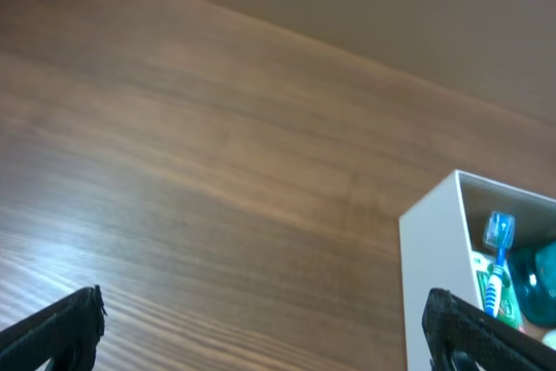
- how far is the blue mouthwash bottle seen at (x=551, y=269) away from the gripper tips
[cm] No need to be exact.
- 38 cm
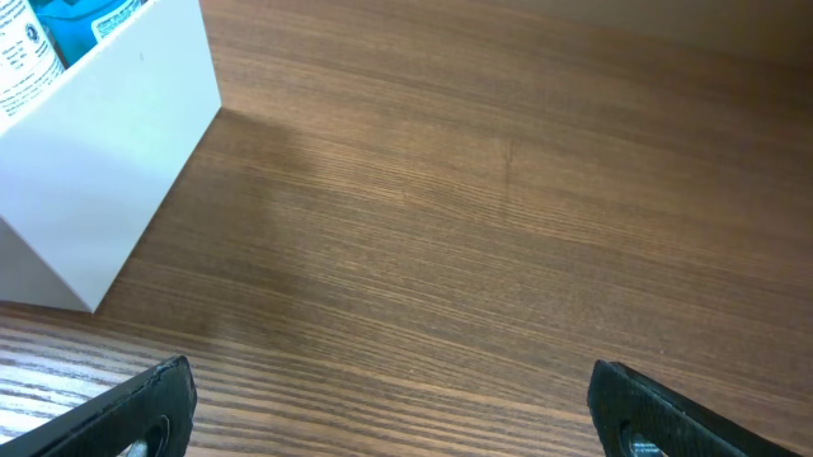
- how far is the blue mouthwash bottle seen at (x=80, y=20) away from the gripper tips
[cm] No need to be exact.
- 25 cm
